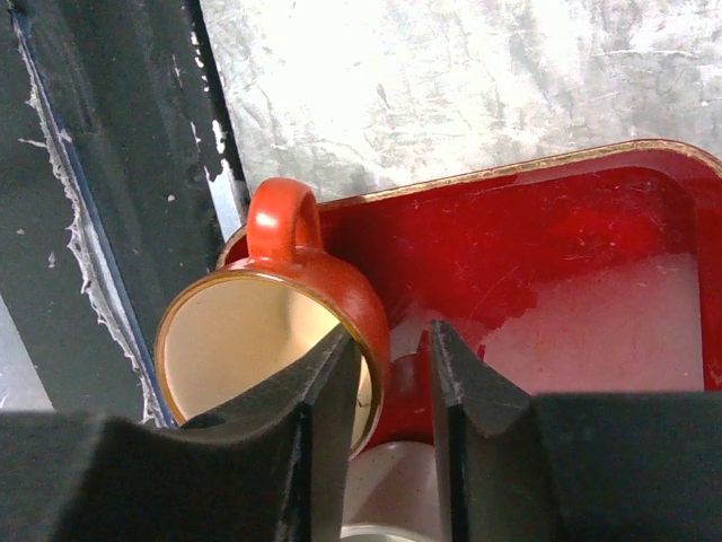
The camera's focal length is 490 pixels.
Estimate the distance between the camera and the orange cup at (266, 328).
a) 14 cm b) 5 cm c) 7 cm d) 10 cm
Answer:
a
Estimate, in the real 3D scene, the distance from the spot at (684, 55) to the orange cup at (266, 328).
a) 14 cm b) 29 cm
Answer:
a
Does the black frame rail at (131, 169) or the spot at (684, 55) sit farther from the camera?
a) the spot at (684, 55) b) the black frame rail at (131, 169)
Answer:
b
Which is closer to where the photo was taken from, the spot at (396, 114) or the spot at (595, 159)?
a) the spot at (396, 114) b) the spot at (595, 159)
Answer:
b
Which one is more distant from the lens: the spot at (257, 38) or the spot at (715, 239)?
a) the spot at (715, 239) b) the spot at (257, 38)
Answer:
b
The spot at (282, 384) vs the red tray at (604, 226), which is nearer the lens?
a) the spot at (282, 384) b) the red tray at (604, 226)
Answer:
a
